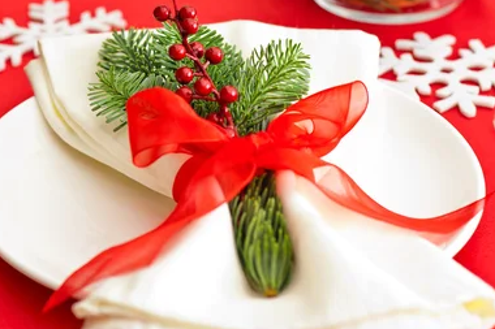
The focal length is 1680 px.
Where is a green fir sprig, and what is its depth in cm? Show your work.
Position in the image: (250, 115)
Opposite edges: (156, 29), (292, 271)
Size in pixels = √((292 − 156)² + (271 − 29)²) = 278 px
Real size ≈ 14.5 cm
Distance = focal length × real size ÷ size in pixels = 1680 × 14.5 ÷ 278 = 87.6 cm
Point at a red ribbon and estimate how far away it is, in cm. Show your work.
Position in the image: (241, 164)
Opposite edges: (46, 304), (483, 199)
Size in pixels = √((483 − 46)² + (304 − 199)²) = 449 px
Real size ≈ 22.0 cm
Distance = focal length × real size ÷ size in pixels = 1680 × 22.0 ÷ 449 = 82.3 cm
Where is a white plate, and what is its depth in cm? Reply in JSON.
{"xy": [117, 210], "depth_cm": 84.9}
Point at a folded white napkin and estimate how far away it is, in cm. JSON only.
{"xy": [325, 232], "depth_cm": 76.6}
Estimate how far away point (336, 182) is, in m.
0.816
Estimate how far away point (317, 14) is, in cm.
107.6
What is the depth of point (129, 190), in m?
0.864
